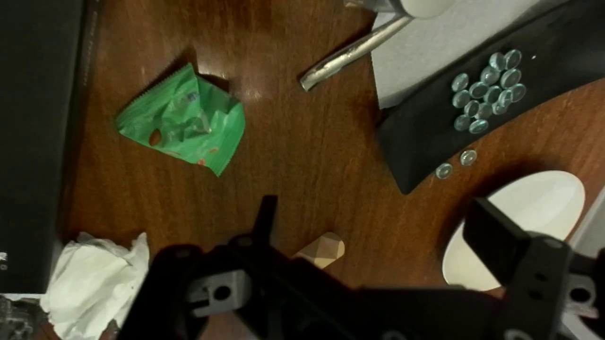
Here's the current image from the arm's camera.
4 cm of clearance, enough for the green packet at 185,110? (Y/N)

N.

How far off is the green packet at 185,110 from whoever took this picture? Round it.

26 cm.

